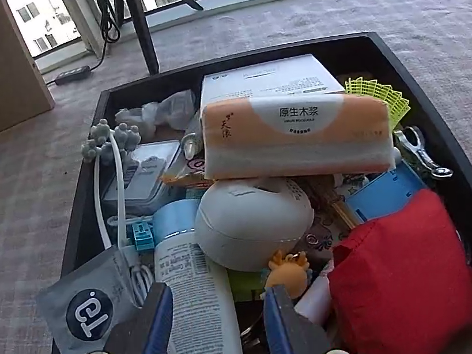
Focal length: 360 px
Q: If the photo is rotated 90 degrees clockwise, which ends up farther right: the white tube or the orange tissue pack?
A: the orange tissue pack
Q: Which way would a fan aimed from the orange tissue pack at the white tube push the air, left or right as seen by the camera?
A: left
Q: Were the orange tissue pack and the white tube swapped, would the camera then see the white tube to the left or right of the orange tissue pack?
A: right
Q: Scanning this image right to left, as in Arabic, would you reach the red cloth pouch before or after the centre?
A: before
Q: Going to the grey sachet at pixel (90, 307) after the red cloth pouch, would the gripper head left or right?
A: left
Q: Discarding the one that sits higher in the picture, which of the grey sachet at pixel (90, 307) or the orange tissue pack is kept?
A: the grey sachet
